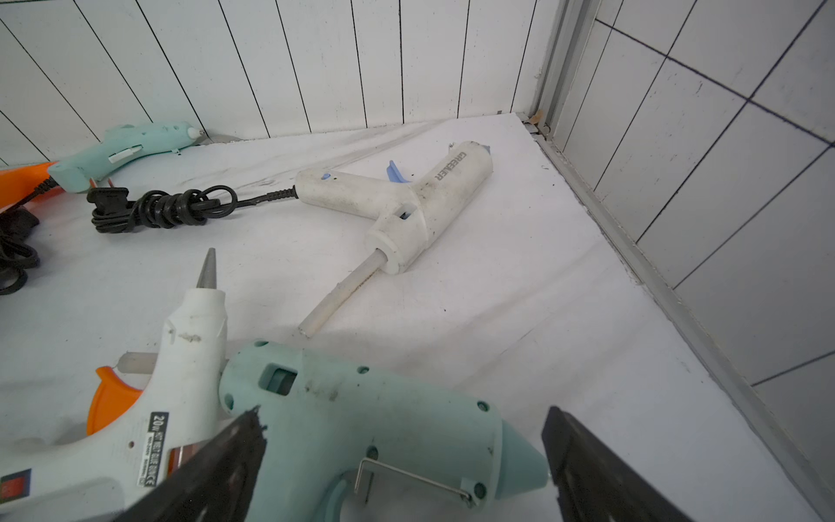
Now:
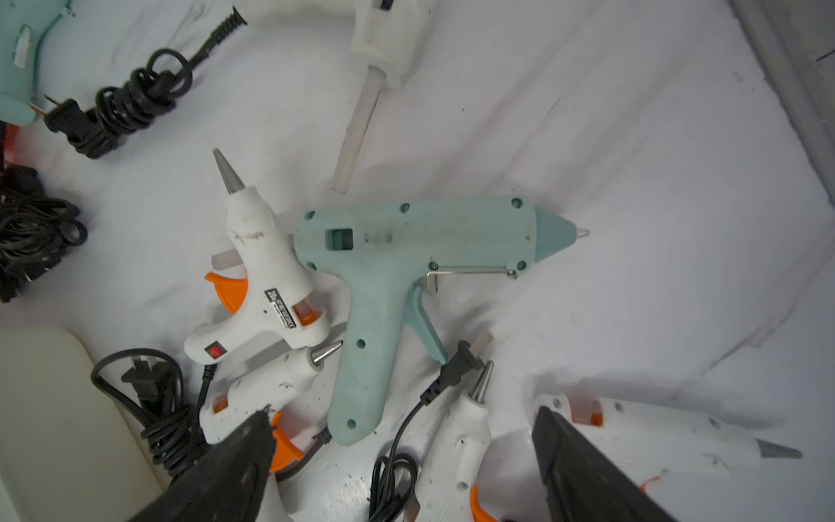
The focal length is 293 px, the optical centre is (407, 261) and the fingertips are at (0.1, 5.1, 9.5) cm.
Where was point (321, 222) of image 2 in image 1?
[268, 354]
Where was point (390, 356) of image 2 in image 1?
out of view
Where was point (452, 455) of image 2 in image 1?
out of view
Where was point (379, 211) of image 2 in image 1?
[335, 363]
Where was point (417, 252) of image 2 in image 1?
[359, 426]
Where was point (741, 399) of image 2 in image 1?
out of view
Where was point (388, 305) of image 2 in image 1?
[294, 494]
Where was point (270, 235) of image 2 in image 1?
[206, 345]
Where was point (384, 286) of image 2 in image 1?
[301, 460]
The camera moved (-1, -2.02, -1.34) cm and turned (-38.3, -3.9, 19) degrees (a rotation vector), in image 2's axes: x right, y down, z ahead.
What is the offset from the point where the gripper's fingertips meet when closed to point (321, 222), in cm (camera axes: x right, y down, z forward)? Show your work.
Same point in image 1: (268, 354)
Lens distortion: small, but non-square pixels can throw off triangulation
Depth: about 17.9 cm
Right of the camera: about -5.3 cm
Down from the camera: about -2.2 cm
Offset = (right, down, depth) - fingertips = (-5.3, -2.2, 17.9) - (0.1, 5.1, 9.5) = (-5.4, -7.3, 8.4) cm
If I closed now, would that point be between the fingertips? no
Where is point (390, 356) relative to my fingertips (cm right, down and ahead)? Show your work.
Same point in image 1: out of view, so can't triangulate
Depth: about 18.0 cm
Right of the camera: about -1.0 cm
Down from the camera: about 5.5 cm
Offset = (right, down, depth) - fingertips = (-1.0, 5.5, 18.0) - (0.1, 5.1, 9.5) = (-1.1, 0.4, 8.5) cm
If I closed now, would that point be between the fingertips? no
